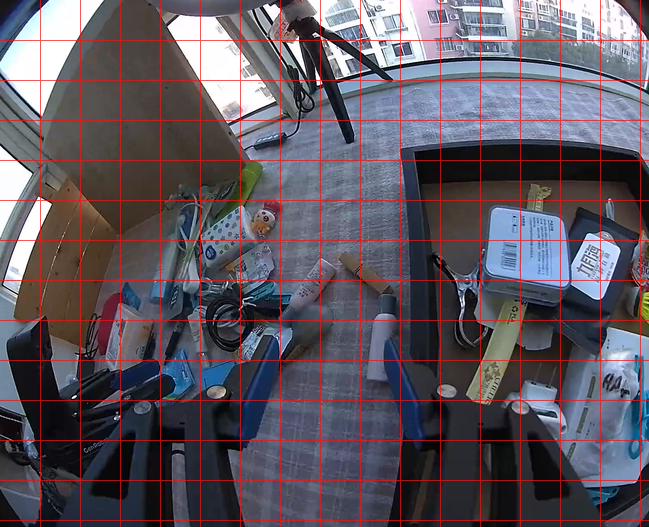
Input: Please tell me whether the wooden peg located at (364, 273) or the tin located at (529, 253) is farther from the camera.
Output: wooden peg
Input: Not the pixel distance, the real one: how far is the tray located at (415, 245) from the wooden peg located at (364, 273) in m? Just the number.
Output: 0.061
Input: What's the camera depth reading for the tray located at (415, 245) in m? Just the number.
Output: 0.177
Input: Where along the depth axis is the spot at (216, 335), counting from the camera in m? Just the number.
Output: 0.253
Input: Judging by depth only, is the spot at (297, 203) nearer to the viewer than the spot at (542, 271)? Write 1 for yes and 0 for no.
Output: 0
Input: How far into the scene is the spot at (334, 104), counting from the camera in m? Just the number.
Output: 0.292
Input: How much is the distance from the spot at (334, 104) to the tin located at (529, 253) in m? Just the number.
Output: 0.278
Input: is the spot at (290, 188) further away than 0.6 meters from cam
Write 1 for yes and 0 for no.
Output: 0
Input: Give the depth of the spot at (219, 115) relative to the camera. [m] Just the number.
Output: 0.323
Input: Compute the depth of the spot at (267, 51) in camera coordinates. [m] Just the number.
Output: 0.300
